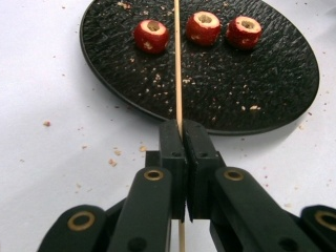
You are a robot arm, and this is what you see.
The fruits near (205, 27) and the surface at (201, 224) are sixteen centimetres apart.
From the camera's viewpoint, the farther of the surface at (192, 27) and the surface at (295, 173) is the surface at (192, 27).
Taking depth into account, the plate near (259, 88) and the surface at (23, 11) are twenty-three centimetres apart.
